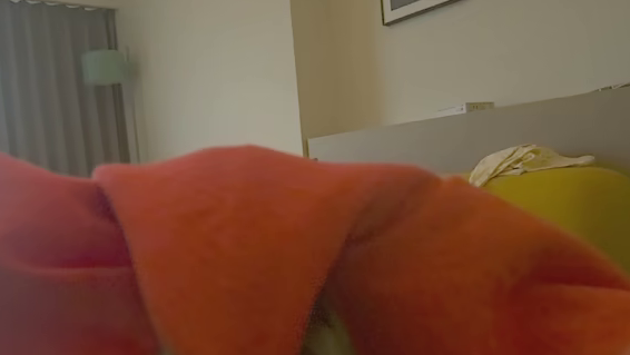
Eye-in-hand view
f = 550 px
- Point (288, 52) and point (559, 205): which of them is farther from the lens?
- point (288, 52)
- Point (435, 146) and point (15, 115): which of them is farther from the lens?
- point (15, 115)
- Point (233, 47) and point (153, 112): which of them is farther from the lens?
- point (153, 112)
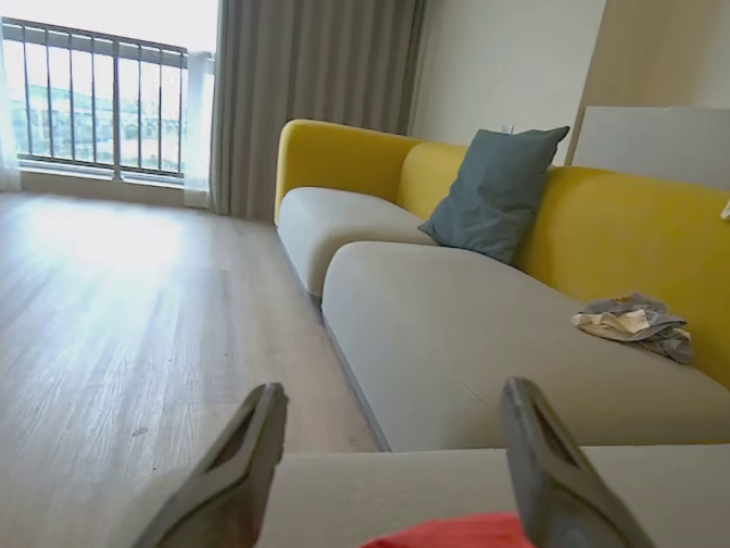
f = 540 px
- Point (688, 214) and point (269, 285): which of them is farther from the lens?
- point (269, 285)
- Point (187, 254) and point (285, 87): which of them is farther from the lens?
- point (285, 87)
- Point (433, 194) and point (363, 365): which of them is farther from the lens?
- point (433, 194)
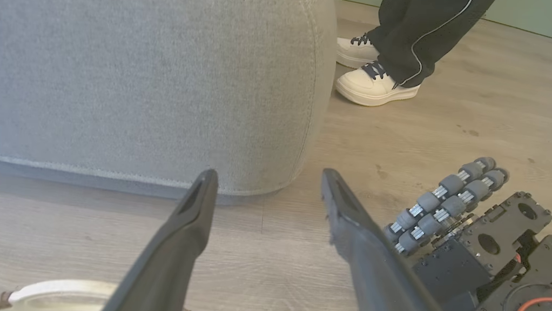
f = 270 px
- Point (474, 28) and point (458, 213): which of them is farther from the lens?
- point (474, 28)
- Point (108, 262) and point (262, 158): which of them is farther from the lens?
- point (108, 262)
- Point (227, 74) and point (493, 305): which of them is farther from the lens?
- point (493, 305)
